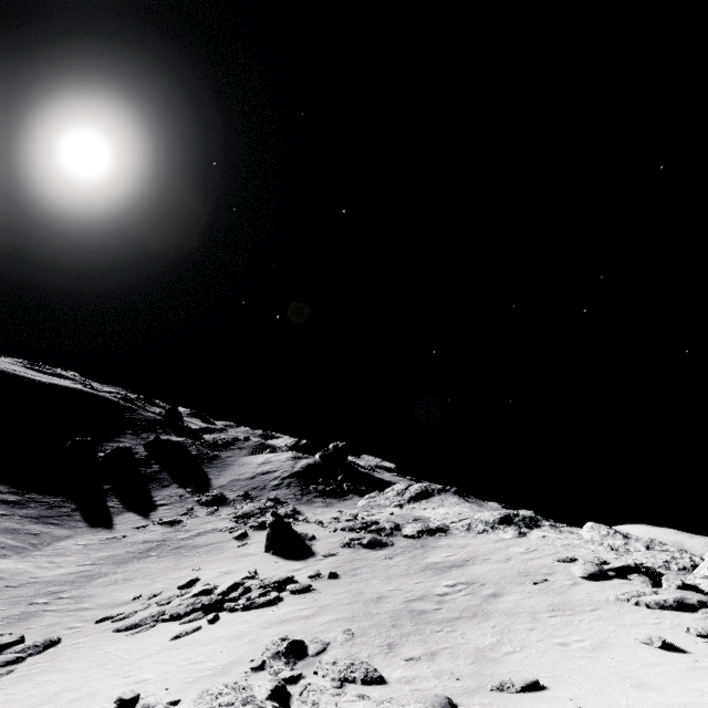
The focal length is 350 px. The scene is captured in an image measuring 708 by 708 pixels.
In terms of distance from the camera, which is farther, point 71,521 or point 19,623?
point 71,521

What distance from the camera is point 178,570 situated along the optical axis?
21.0 m

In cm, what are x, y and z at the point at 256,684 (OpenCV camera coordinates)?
(-209, 706, 757)

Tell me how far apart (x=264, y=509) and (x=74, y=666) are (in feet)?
68.5

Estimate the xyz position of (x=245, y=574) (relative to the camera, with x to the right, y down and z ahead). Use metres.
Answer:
(-5.80, 11.74, 18.83)

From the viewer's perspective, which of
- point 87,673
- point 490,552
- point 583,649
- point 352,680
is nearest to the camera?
point 352,680

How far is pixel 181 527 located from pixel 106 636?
1632 centimetres

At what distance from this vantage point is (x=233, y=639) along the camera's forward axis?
36.4 feet

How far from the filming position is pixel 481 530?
23359mm

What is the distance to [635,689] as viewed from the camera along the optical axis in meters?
6.96

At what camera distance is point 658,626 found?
984 cm

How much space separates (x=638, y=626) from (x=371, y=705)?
8.59 m

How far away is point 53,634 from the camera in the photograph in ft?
46.1

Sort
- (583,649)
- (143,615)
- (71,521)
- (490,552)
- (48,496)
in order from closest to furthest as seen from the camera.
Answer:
(583,649) < (143,615) < (490,552) < (71,521) < (48,496)

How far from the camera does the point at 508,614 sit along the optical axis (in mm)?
11422

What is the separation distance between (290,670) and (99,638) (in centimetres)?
978

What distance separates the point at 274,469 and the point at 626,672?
38496mm

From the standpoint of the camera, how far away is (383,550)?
2061cm

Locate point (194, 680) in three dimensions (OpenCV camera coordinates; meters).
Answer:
(-4.02, 8.22, 8.90)

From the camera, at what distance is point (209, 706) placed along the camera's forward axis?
662 centimetres

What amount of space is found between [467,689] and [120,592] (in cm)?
1868

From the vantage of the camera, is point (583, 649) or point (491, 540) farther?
point (491, 540)

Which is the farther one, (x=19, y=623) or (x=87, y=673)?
(x=19, y=623)
